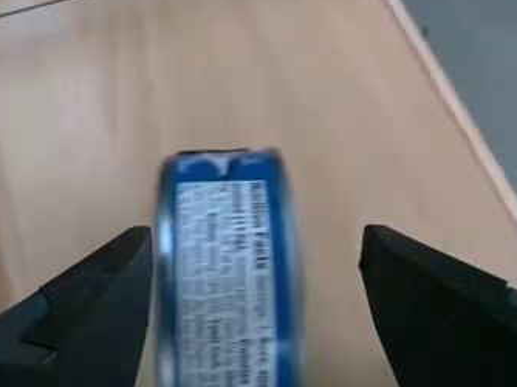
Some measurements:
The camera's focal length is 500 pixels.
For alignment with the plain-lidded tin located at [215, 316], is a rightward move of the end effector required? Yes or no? no
